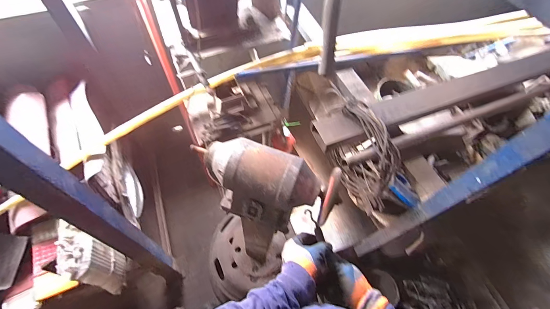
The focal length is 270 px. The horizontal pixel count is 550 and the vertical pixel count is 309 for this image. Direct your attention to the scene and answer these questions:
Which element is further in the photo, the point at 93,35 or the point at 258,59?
the point at 93,35

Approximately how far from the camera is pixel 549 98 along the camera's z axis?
178.3cm

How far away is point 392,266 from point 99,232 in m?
1.39

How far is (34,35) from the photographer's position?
1137 millimetres

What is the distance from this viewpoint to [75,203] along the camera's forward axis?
690 millimetres

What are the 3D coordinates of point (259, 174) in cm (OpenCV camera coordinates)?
(-3.3, 4.3, 57.0)

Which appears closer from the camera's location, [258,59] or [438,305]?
[258,59]

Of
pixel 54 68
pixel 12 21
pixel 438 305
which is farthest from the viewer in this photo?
pixel 438 305

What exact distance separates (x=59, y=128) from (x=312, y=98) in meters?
1.37

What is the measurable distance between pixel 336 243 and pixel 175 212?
3.237 feet

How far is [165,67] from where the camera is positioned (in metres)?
1.37

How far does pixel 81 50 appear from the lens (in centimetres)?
124.0

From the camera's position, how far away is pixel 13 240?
4.065 feet

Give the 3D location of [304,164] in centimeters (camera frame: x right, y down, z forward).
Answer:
(6.4, 2.3, 57.6)

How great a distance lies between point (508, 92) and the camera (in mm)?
1433

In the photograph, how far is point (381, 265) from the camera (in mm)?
1472

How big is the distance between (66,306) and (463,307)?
2.19 metres

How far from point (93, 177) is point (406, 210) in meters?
1.31

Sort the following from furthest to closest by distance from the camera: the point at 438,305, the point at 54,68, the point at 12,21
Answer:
the point at 438,305 > the point at 54,68 > the point at 12,21

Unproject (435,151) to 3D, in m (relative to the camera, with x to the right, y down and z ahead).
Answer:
(0.814, -0.013, 1.352)

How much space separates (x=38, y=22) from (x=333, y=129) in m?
1.29

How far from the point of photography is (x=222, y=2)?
1.01 meters

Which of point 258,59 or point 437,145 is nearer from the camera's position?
point 258,59
